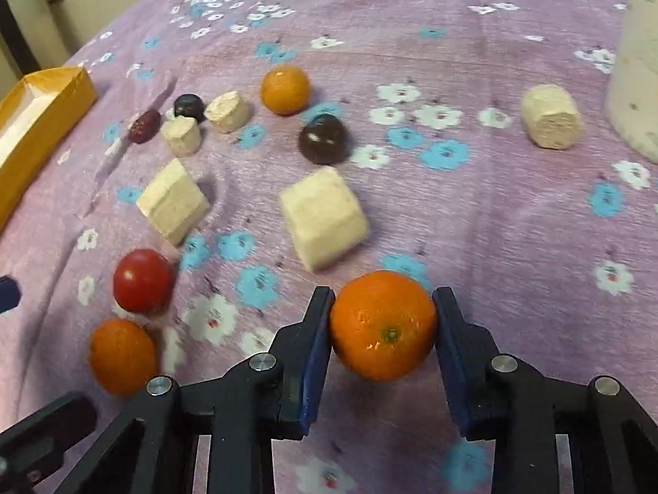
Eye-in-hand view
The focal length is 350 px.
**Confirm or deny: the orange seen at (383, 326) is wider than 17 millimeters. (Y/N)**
Y

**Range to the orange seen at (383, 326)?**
Looks like 9.6 centimeters.

